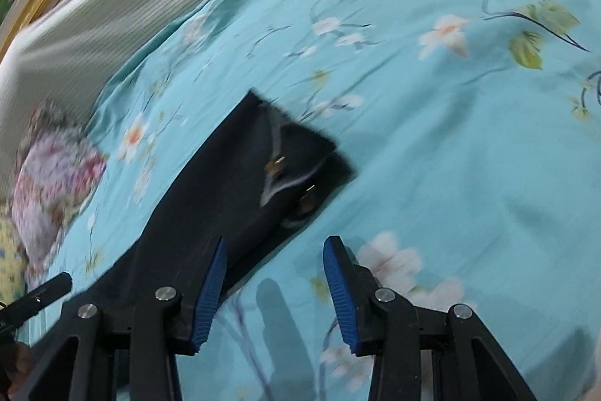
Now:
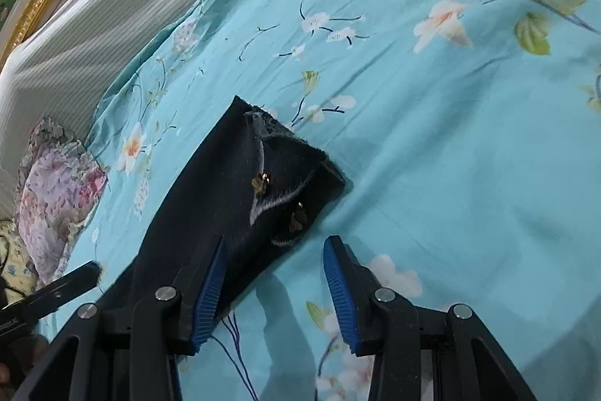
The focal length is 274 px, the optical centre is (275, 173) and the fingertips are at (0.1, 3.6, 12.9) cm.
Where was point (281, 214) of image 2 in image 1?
[292, 197]
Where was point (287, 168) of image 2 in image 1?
[300, 154]
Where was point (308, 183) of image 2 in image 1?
[319, 168]
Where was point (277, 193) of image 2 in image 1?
[289, 177]
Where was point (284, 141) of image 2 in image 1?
[299, 129]
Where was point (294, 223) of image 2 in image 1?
[303, 206]
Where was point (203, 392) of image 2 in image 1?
[204, 372]
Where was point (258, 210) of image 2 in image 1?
[271, 192]
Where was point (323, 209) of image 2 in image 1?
[332, 192]
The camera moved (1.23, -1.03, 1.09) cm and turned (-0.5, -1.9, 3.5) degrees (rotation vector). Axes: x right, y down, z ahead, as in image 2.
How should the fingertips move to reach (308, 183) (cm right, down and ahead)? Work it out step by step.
Same point in image 1: (319, 168)
Lens distortion: small
Without the rotation = (319, 168) rotated by (0.5, 1.9, -3.5) degrees = (328, 163)
Disparity in x = 328 - 308 = 20 px
Pixels from centre = 328 - 275 = 53 px
Depth = (focal length × move right - pixels from centre × move ahead) / disparity = (274 × 1.23 - 53 × 1.09) / 20 = (337.02 - 57.77) / 20 = 279.25 / 20 = 14.0 cm
Right of the camera = (x - centre x) × depth / focal length = (308 - 275) × 14.0 / 274 = 1.7 cm
Down from the camera = (y - centre y) × depth / focal length = (183 - 173) × 14.0 / 274 = 0.5 cm
From the fingertips = (right, down, depth) - fingertips = (1.7, 0.5, 14.0) - (0.1, 3.6, 12.9) = (1.6, -3.1, 1.1) cm
Between the fingers? no
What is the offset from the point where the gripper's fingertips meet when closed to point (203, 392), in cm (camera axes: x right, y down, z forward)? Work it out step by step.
Same point in image 1: (204, 372)
Lens distortion: too large to triangulate
Estimated depth ≈ 12.2 cm
Right of the camera ≈ -4.4 cm
Down from the camera ≈ 13.3 cm
From the fingertips = (right, down, depth) - fingertips = (-4.4, 13.3, 12.2) - (0.1, 3.6, 12.9) = (-4.5, 9.7, -0.7) cm
Between the fingers? no
